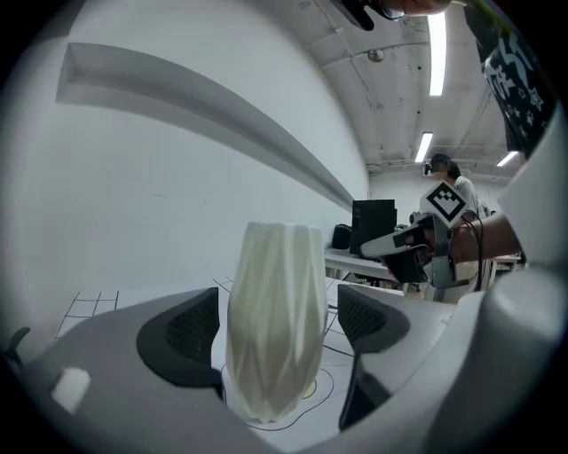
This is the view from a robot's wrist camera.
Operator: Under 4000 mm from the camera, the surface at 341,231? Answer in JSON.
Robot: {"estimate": true}
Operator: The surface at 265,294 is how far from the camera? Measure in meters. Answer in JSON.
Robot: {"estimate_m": 0.060}
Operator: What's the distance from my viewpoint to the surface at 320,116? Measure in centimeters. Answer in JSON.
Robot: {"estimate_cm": 98.2}
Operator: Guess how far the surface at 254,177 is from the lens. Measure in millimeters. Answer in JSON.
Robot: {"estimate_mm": 696}
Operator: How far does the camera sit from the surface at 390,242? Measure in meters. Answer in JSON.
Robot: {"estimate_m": 0.175}
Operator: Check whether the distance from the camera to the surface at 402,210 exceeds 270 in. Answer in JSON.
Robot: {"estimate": false}
